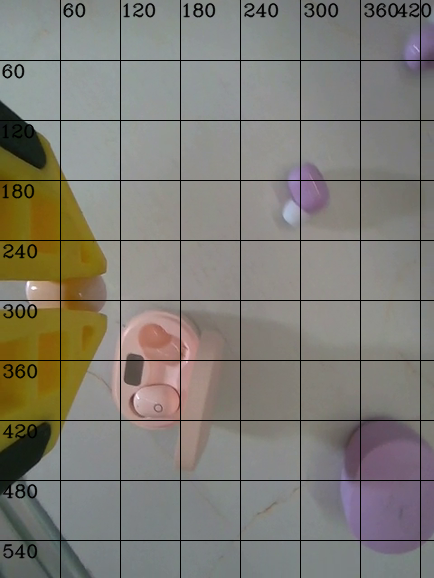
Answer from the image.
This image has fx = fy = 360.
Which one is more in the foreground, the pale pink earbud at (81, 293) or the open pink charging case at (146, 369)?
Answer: the pale pink earbud
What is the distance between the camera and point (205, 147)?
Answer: 16.3cm
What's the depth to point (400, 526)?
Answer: 16.0cm
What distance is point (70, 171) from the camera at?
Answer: 17.0cm
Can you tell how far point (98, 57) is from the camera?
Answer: 16.0cm
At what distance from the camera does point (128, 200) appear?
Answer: 17.1cm
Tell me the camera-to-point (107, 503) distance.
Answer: 20.2cm
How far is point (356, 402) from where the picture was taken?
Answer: 17.9cm
